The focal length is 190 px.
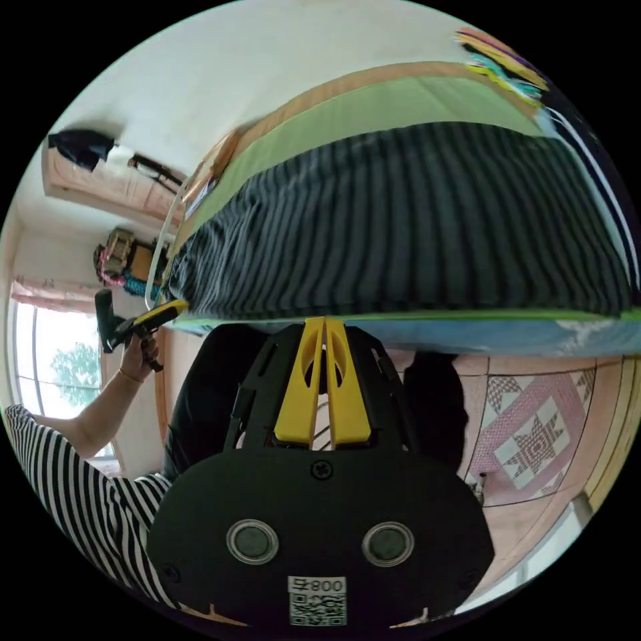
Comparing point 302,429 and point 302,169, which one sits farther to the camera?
point 302,169

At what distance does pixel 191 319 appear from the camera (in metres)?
0.47

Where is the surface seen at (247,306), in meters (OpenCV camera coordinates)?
(-0.149, -0.040, 0.343)

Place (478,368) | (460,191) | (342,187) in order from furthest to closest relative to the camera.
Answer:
(478,368) > (342,187) > (460,191)

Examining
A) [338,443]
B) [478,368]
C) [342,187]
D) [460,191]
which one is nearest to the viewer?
[338,443]

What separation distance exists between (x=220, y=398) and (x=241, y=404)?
1.130ft

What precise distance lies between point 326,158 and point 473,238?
309mm

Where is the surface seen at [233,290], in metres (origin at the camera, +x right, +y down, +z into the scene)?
(-0.201, -0.080, 0.382)

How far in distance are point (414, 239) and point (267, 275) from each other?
0.27 m

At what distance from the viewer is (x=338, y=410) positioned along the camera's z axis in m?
0.07

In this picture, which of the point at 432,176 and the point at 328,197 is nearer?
the point at 432,176

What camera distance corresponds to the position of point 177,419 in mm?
300

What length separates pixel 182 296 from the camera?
1.663ft

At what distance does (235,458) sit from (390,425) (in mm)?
54

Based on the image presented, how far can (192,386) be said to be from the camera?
33.8 cm

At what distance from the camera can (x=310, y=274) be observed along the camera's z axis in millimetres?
298

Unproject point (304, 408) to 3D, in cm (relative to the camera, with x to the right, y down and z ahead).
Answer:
(-0.8, 3.1, 6.9)

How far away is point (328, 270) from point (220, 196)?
0.73 meters

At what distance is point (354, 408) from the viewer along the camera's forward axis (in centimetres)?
6.9

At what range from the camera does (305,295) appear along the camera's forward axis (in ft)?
0.95

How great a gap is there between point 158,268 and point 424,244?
3.08 metres

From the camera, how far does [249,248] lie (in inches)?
15.58

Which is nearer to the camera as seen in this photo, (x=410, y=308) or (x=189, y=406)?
(x=410, y=308)
